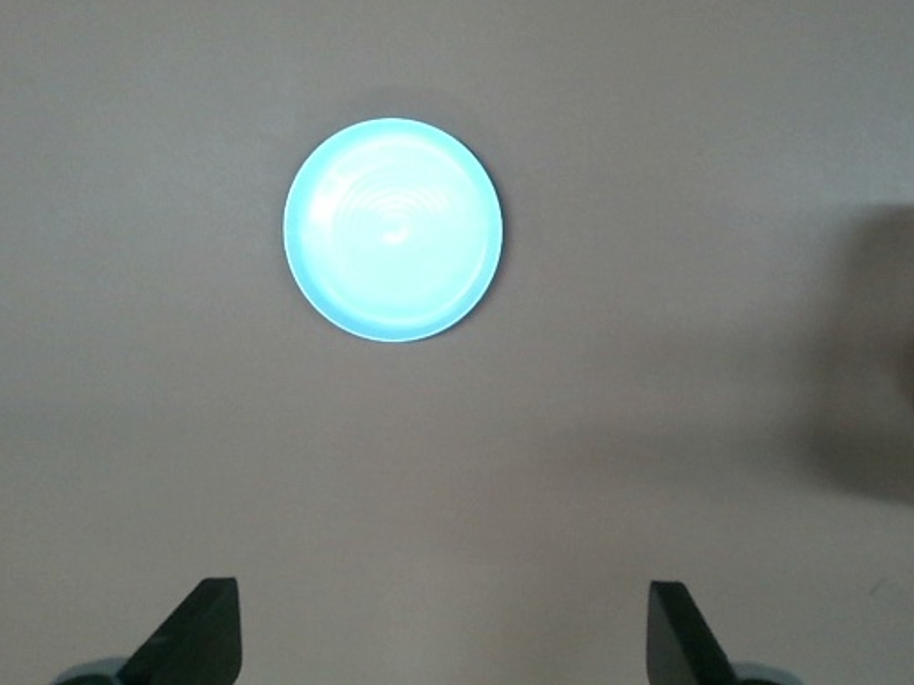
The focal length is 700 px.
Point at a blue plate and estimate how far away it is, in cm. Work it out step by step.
Location: (392, 226)
Endpoints: (393, 118), (393, 340)
Size in pixels = 340 − 118 = 222 px
True size ≈ 18.5 cm
Distance from the camera = focal length × true size / size in pixels = 700 × 18.5 / 222 = 58.3 cm
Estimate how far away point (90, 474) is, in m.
0.646
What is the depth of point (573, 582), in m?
0.639
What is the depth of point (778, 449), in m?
0.612
